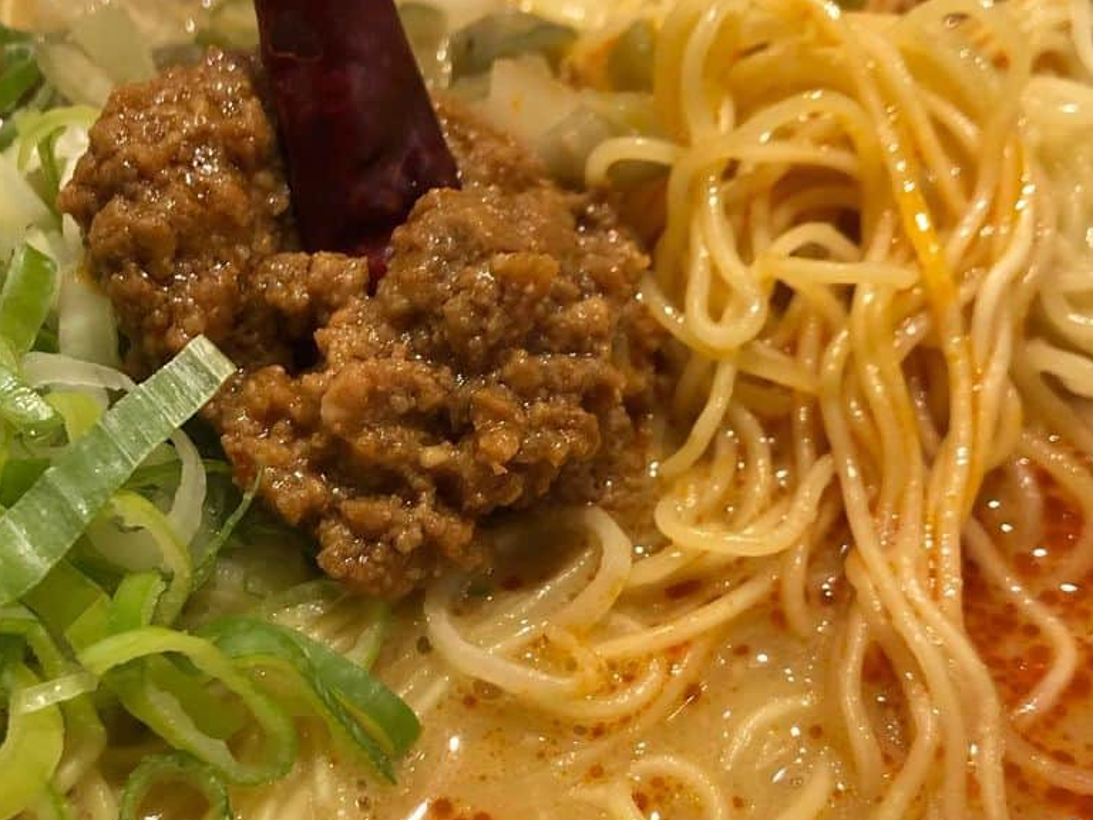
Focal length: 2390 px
[request] How far off is the dried red chili pepper at (323, 4) from the ground meat topping at (392, 363) in cm? Number only.
[reply] 3.4
[request] Need depth of the sliced green onion at (70, 491) from the camera. Use cm. Number only.
[reply] 20.2
[request] Compute the depth of the dried red chili pepper in camera coordinates. Use cm. Number only.
[reply] 21.8
